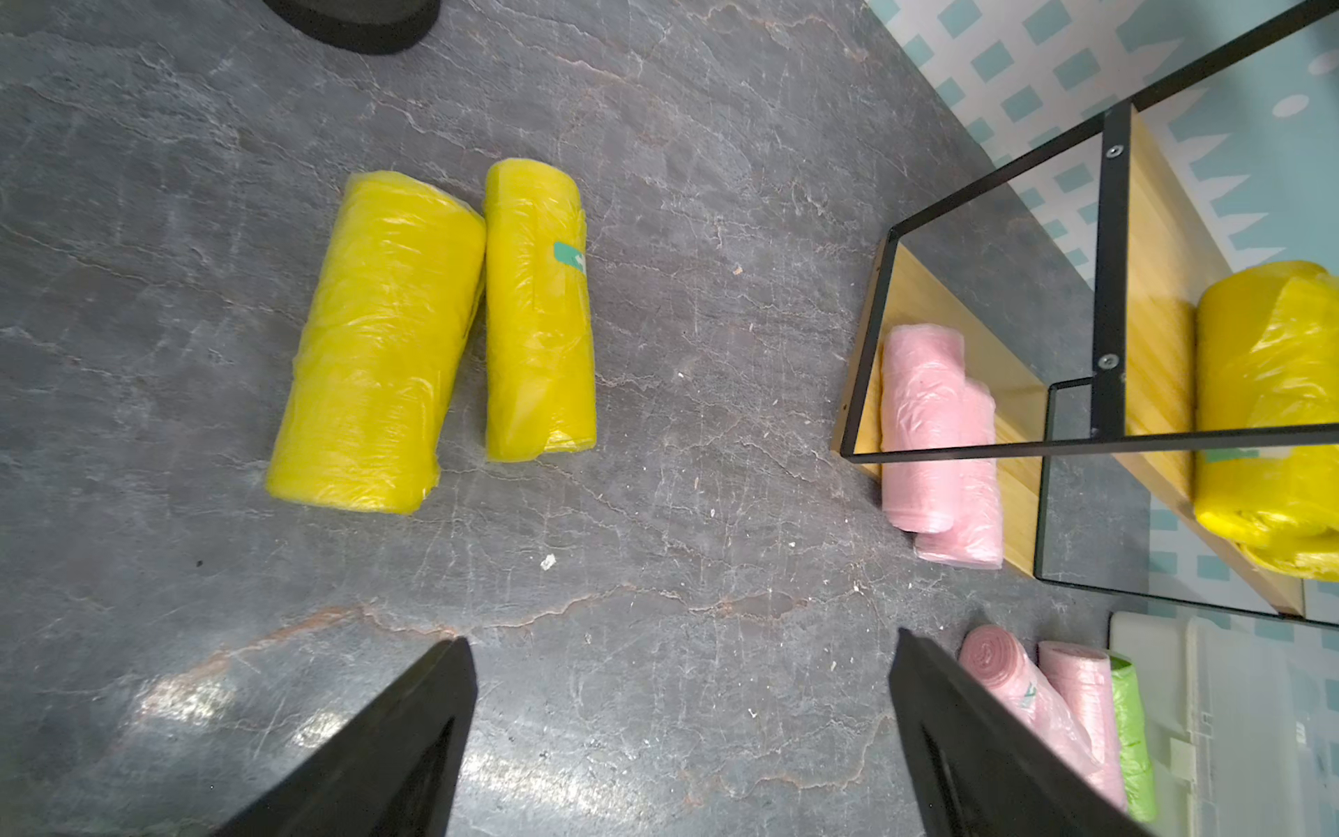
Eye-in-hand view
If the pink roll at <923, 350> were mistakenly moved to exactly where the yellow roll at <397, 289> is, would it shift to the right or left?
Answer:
left
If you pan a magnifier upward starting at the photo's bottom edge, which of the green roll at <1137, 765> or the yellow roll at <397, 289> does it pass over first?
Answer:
the green roll
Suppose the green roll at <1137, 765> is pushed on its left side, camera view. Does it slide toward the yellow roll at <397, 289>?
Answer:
no
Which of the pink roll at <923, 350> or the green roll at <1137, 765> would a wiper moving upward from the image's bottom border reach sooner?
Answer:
the green roll
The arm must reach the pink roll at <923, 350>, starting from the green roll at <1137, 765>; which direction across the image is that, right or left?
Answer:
left
